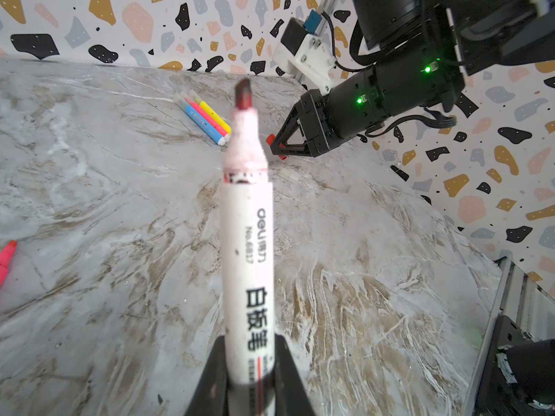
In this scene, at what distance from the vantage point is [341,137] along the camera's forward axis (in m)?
0.29

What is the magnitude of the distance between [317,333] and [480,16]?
0.968ft

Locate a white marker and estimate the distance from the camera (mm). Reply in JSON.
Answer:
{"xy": [245, 252], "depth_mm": 61}

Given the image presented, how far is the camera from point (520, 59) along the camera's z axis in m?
0.19

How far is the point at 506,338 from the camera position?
396 millimetres

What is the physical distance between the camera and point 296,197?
0.41m

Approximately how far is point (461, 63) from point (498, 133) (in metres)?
0.47

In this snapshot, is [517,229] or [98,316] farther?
[517,229]

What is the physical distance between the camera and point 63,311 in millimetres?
181

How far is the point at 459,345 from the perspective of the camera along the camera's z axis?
14.01 inches

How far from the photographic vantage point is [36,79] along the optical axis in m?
0.32

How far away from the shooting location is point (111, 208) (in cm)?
25.3

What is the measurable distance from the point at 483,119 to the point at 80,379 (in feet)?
2.56

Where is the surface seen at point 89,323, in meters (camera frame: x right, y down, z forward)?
(-0.163, 0.094, 0.184)

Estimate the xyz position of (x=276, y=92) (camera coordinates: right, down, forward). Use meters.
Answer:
(-0.007, -0.291, 0.649)

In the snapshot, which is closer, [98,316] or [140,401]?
[140,401]

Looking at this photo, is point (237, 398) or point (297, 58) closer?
point (237, 398)

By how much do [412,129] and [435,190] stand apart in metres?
0.16
